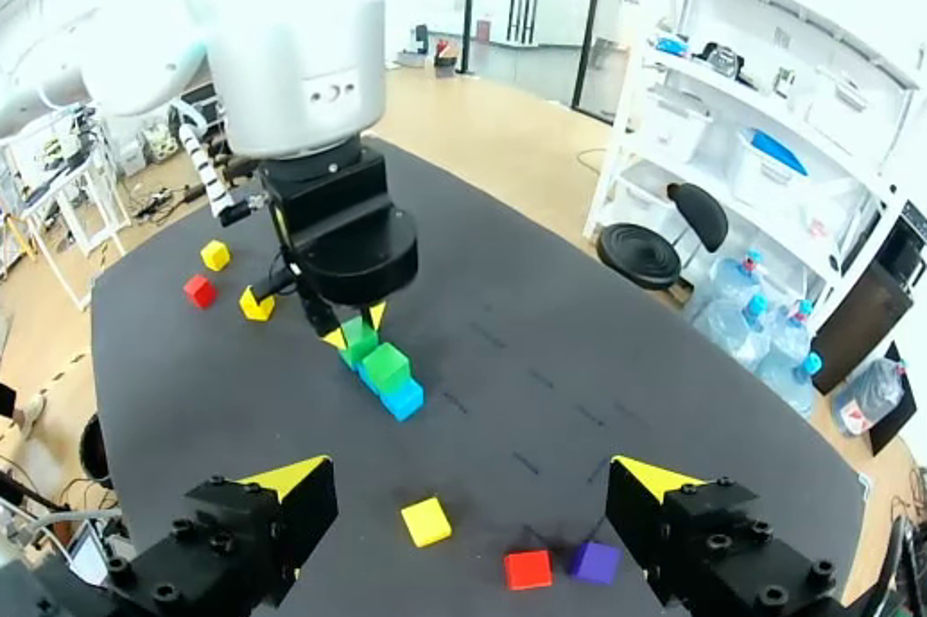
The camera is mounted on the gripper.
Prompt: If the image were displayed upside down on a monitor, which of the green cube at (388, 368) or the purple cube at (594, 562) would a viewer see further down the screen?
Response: the green cube

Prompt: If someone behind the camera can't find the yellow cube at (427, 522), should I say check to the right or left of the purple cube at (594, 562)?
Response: left

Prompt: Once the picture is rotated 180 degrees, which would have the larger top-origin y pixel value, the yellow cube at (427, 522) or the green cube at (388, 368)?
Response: the green cube

